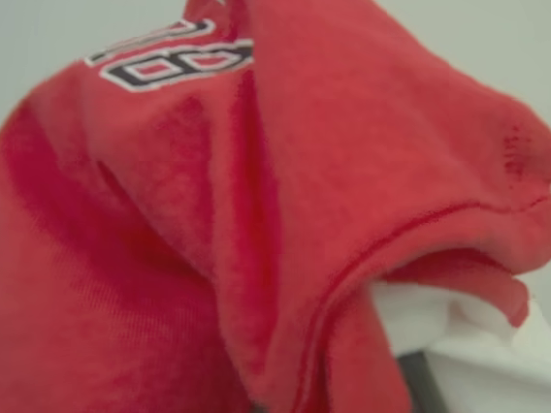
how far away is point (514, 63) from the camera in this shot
0.498 meters or so.
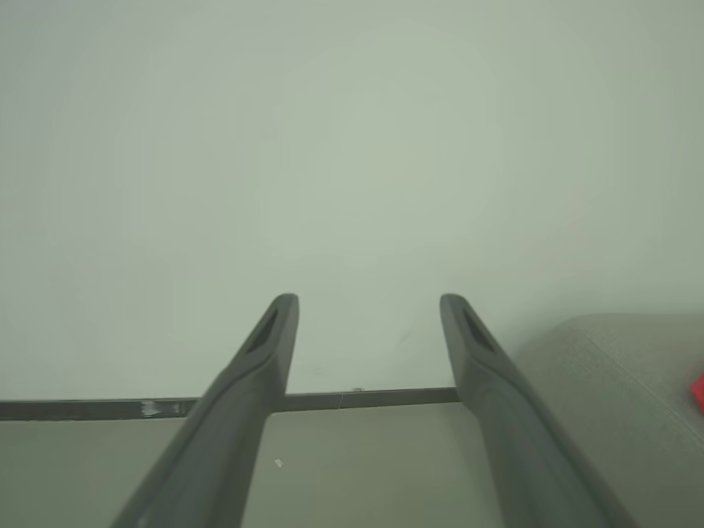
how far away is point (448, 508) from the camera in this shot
0.593 meters or so.
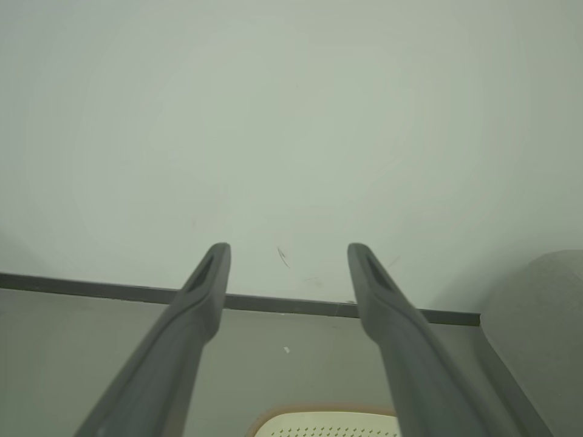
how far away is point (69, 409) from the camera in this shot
0.480 meters or so.
